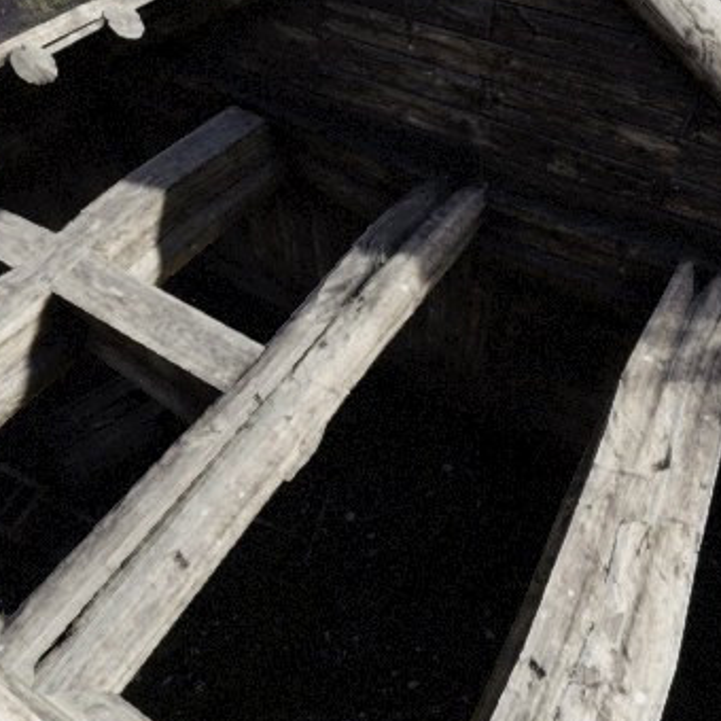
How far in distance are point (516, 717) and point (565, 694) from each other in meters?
0.24

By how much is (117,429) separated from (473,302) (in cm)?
454

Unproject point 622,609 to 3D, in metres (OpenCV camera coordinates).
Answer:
(1.25, 1.14, 3.37)

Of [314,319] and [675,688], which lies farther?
[675,688]

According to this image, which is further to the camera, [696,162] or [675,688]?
[675,688]

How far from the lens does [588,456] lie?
4.30 metres

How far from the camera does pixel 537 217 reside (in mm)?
5127

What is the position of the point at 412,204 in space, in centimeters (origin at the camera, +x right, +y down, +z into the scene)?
(42, -125, 519)

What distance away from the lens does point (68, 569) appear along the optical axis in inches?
143

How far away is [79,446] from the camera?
27.3ft

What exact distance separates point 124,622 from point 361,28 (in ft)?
13.9

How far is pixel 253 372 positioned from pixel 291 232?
3621 millimetres

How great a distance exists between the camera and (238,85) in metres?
6.11

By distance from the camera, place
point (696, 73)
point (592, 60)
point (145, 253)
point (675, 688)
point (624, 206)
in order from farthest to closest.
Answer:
point (675, 688) → point (145, 253) → point (624, 206) → point (592, 60) → point (696, 73)

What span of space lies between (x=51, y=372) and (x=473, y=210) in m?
3.31

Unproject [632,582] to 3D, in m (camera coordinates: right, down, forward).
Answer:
(1.33, 1.04, 3.43)

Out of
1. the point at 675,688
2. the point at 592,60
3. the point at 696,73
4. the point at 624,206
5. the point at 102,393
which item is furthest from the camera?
the point at 102,393

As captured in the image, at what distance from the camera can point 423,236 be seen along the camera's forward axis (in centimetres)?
494

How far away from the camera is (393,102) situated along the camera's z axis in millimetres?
5328

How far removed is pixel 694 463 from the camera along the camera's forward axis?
12.3 feet

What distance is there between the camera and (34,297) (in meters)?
4.65

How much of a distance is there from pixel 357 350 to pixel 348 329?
149mm

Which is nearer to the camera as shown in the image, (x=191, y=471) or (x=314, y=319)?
(x=191, y=471)
